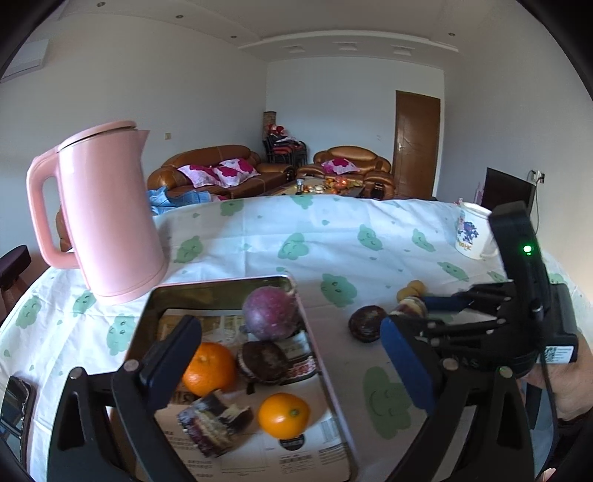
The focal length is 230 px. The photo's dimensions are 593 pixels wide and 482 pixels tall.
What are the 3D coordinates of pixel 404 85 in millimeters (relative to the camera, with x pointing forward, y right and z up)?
(2920, 2119, 3096)

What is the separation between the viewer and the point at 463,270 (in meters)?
0.315

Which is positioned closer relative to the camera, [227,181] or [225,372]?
[225,372]

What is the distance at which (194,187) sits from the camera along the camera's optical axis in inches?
81.22

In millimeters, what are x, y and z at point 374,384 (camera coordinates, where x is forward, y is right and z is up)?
(162, 73, -113)

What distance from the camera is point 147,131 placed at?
9.32 inches

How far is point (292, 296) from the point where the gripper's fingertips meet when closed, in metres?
0.070

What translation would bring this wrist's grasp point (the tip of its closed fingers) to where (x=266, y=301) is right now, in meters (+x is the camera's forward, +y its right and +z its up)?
(0.059, -0.020, -0.006)

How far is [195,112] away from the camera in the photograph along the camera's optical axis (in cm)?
252.6

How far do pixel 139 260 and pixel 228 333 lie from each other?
160 millimetres

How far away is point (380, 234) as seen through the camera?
0.416 meters

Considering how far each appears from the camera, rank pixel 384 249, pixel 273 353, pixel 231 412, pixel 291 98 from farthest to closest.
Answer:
pixel 291 98, pixel 384 249, pixel 273 353, pixel 231 412

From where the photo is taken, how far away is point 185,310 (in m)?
0.229

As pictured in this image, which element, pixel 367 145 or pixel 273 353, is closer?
pixel 273 353

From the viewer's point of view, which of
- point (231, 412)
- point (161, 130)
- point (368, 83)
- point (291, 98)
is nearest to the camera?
point (231, 412)

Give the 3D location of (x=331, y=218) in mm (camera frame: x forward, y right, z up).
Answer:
(414, 76, 65)

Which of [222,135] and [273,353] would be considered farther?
[222,135]

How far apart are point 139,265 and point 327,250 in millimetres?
286

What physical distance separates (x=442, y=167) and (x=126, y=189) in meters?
4.570

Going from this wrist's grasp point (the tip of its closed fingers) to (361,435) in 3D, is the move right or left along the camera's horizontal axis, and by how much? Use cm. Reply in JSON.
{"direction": "right", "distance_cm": 5.3}

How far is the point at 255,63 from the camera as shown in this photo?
10.774 ft

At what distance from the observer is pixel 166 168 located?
84.60 inches

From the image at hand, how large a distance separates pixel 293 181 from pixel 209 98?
74.29 inches

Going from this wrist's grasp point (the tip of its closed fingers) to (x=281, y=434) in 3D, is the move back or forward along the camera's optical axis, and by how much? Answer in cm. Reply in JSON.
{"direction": "back", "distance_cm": 2.3}

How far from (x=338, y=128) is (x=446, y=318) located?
436.9 cm

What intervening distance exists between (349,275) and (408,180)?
4.296 m

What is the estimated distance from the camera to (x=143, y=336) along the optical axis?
16.5 centimetres
